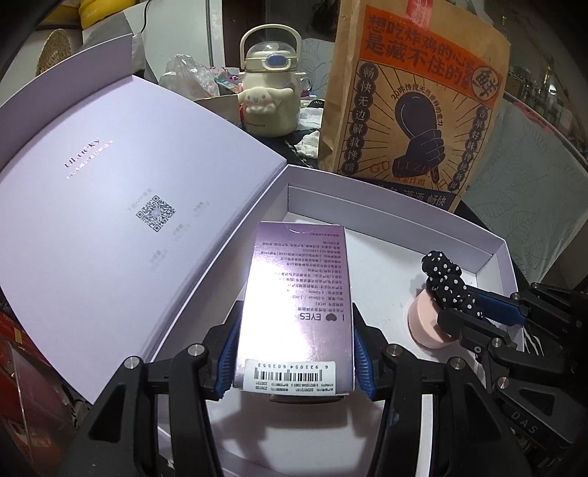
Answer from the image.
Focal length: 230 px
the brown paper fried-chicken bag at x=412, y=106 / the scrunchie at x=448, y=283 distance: 13.6 cm
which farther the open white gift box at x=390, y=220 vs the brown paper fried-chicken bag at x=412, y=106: the open white gift box
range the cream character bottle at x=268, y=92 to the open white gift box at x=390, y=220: 23.8 cm
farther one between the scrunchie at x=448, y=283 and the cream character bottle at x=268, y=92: the cream character bottle
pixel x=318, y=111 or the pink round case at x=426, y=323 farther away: pixel x=318, y=111
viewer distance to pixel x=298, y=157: 30.1 cm
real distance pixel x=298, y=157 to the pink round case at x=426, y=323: 26.2 cm
